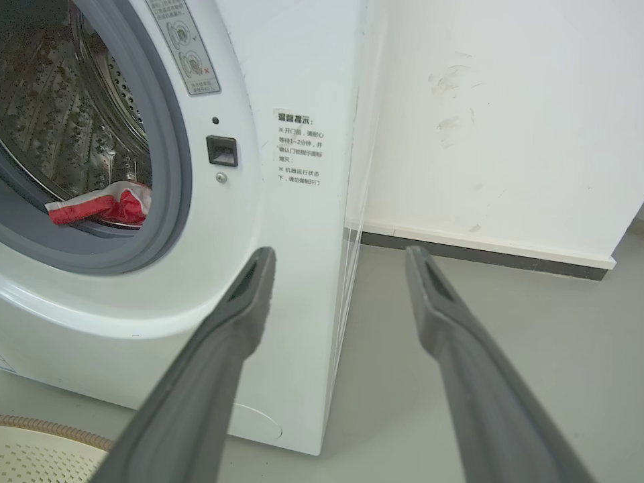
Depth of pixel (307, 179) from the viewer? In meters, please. 0.231 meters or so.
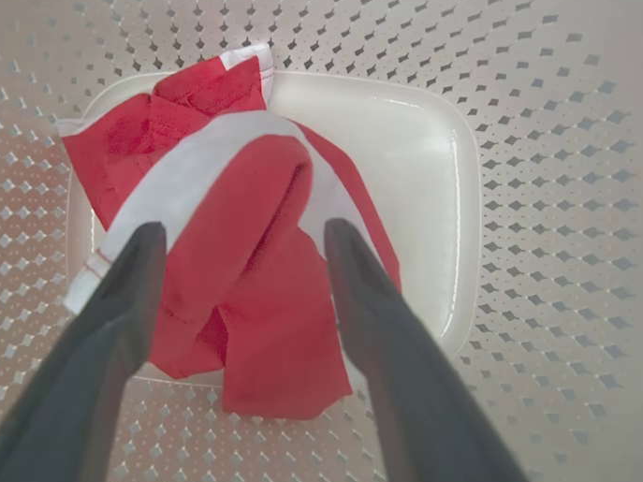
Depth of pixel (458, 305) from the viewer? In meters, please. 0.322 meters or so.
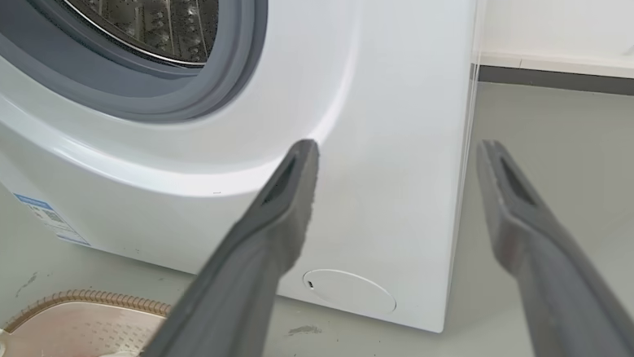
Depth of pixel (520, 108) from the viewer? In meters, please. 0.781 meters or so.
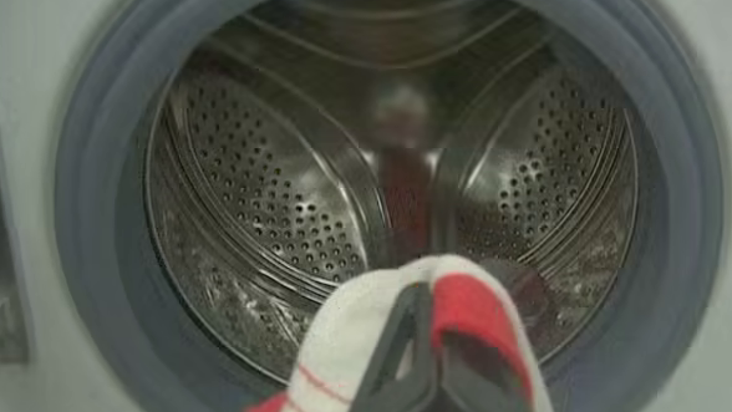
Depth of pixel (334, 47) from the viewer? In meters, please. 0.653 meters or so.
